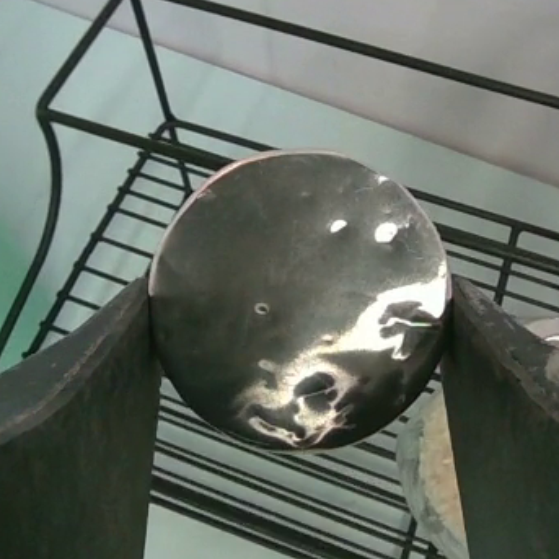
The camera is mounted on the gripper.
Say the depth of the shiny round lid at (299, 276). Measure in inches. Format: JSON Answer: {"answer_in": 4.9}
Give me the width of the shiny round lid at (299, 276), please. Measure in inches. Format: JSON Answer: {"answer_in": 2.1}
